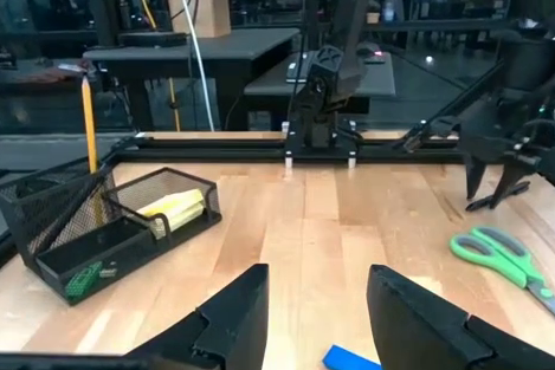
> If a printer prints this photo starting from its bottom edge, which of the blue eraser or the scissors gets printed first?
the blue eraser
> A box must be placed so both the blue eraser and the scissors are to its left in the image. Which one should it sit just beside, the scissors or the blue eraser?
the scissors
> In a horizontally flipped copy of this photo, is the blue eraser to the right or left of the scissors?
right
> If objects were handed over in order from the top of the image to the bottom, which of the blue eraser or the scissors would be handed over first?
the scissors
